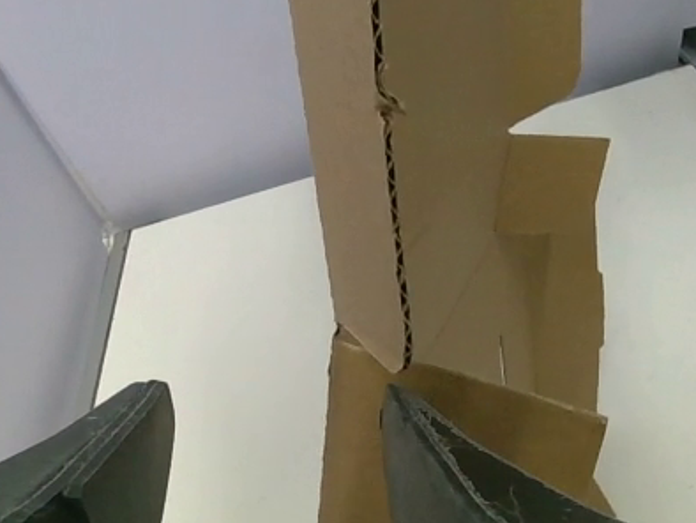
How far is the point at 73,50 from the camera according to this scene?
2.587 feet

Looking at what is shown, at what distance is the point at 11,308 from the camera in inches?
27.11

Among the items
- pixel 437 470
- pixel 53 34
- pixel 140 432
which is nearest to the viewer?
pixel 437 470

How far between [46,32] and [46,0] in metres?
0.037

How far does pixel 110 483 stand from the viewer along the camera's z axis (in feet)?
0.320

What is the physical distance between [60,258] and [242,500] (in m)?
0.410

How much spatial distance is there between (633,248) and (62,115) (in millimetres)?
660

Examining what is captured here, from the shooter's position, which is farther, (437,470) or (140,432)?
(140,432)

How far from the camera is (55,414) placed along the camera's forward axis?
70.8cm

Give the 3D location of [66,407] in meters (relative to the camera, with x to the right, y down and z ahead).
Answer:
(-0.309, 0.159, 0.728)

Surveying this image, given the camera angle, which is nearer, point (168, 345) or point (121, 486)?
point (121, 486)

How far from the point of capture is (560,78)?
382mm

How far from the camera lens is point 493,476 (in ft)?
0.302

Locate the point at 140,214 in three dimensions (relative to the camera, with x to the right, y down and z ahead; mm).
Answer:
(-290, -65, 953)

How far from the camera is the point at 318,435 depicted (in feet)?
1.958

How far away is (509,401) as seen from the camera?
16.3cm

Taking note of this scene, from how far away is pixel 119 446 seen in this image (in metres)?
0.102

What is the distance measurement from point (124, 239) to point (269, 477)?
463mm

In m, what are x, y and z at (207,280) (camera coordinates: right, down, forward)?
(-0.163, 0.022, 0.791)

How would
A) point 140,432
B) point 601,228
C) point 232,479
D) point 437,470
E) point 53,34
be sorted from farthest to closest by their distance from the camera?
point 53,34
point 601,228
point 232,479
point 140,432
point 437,470

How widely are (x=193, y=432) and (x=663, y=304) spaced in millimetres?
431

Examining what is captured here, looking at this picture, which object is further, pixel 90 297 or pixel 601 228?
pixel 90 297

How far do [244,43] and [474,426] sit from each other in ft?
2.351
